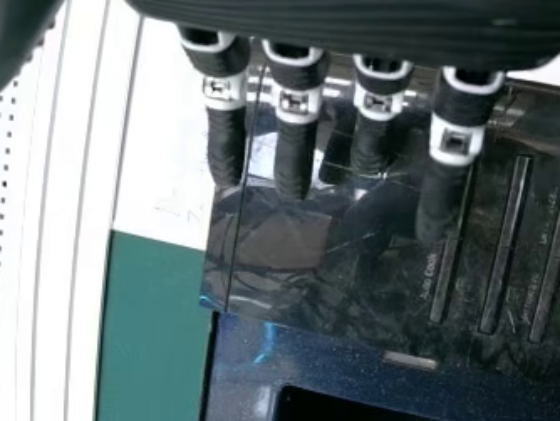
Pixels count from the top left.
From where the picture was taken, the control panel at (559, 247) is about 203 millimeters away.
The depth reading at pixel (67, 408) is 841 millimeters.
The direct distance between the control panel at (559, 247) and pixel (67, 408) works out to 797 millimeters.
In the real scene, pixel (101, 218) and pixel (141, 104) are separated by 153 millimeters, point to point.
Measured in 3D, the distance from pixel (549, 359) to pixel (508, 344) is 16 millimeters.
